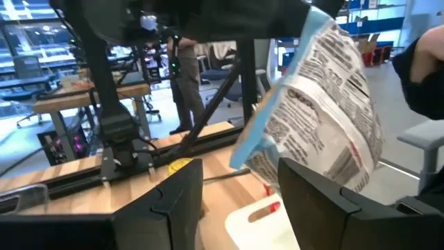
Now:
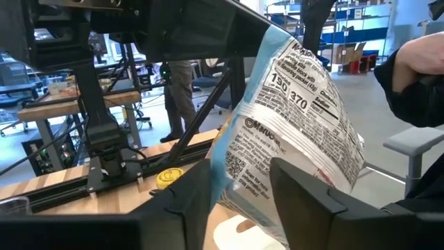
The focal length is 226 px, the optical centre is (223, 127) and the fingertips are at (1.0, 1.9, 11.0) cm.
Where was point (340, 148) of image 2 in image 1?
[369, 126]
